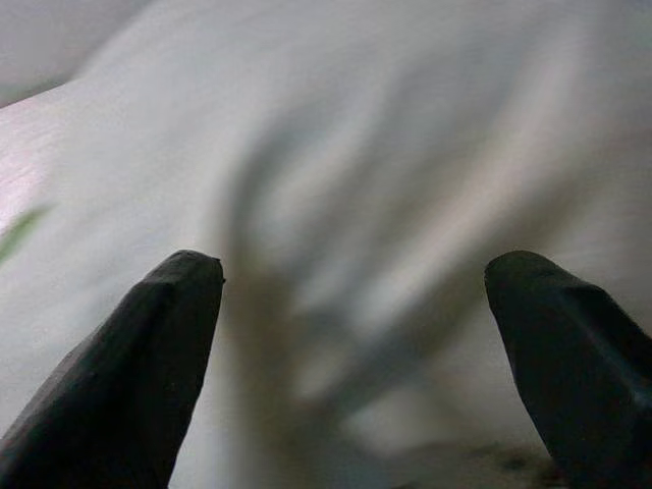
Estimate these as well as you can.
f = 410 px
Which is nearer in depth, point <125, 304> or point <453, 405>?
Point <125, 304>
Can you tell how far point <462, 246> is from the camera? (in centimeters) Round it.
11 centimeters
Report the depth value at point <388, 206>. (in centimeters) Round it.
11 centimeters
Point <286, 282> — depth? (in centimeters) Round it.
11 centimeters
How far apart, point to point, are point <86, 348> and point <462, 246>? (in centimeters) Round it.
8 centimeters
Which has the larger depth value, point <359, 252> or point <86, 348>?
Point <359, 252>
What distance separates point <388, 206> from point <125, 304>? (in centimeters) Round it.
7 centimeters
